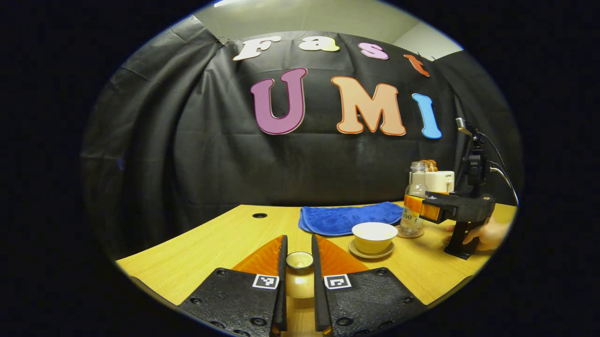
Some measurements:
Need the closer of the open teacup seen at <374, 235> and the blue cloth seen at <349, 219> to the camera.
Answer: open teacup
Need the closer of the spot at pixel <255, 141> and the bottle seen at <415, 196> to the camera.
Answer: bottle seen at <415, 196>
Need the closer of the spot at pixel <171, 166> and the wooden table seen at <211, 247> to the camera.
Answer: wooden table seen at <211, 247>
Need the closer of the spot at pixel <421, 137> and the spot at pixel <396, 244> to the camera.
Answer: spot at pixel <396, 244>
